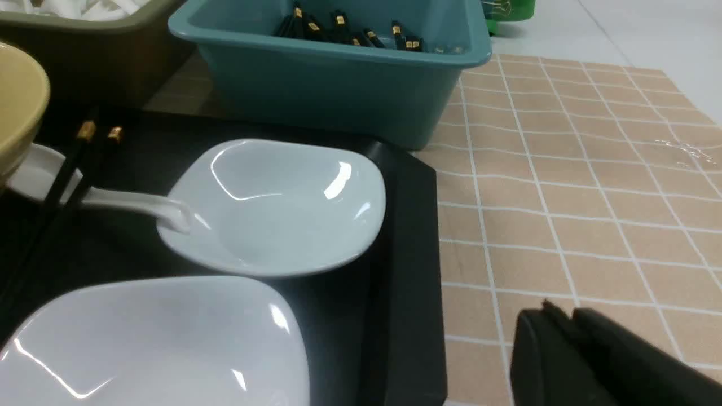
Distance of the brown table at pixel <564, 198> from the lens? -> 413 mm
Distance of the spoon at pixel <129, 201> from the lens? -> 316 mm
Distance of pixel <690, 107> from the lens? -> 561 mm
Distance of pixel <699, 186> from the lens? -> 441 mm
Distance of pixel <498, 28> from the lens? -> 709 mm
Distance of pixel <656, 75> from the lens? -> 622 mm
